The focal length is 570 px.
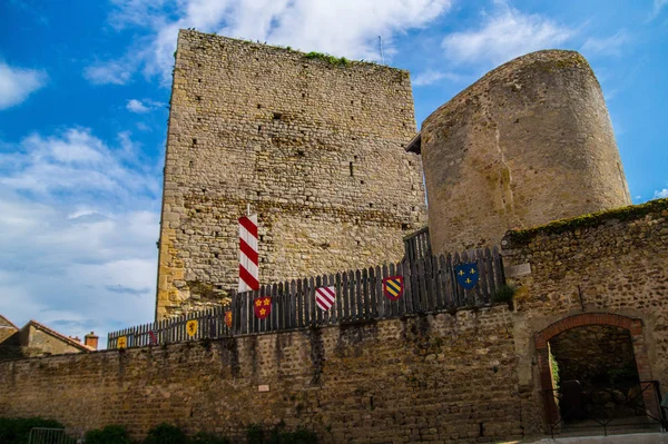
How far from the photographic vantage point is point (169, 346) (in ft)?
36.1

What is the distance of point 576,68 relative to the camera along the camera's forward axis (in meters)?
11.8

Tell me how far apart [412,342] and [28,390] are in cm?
894

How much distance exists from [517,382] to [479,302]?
1.31 meters

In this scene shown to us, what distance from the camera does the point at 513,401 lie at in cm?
814

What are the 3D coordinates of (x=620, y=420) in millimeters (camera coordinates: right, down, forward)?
(4189, 2896, 8305)

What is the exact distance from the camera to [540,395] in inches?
315

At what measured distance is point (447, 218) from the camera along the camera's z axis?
1230 centimetres

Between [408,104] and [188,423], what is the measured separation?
14180mm

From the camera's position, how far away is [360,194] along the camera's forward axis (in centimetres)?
1858

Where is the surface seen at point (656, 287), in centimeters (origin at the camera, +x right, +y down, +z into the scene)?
(442, 90, 780)

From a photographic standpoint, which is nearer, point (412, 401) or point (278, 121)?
point (412, 401)

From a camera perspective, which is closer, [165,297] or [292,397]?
[292,397]

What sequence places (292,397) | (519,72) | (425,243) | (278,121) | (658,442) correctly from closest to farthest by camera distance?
(658,442), (292,397), (519,72), (425,243), (278,121)

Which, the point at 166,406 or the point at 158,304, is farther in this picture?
the point at 158,304

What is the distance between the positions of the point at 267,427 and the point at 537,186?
6.77 meters

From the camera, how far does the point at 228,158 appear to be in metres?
17.4

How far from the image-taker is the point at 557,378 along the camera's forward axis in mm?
9219

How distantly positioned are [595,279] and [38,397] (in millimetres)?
11402

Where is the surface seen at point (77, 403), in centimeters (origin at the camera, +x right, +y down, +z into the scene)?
(-531, 375, 1175)

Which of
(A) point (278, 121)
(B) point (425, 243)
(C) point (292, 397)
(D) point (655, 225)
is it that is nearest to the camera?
(D) point (655, 225)

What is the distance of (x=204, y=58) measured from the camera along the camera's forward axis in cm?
1831

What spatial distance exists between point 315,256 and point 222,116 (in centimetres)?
531
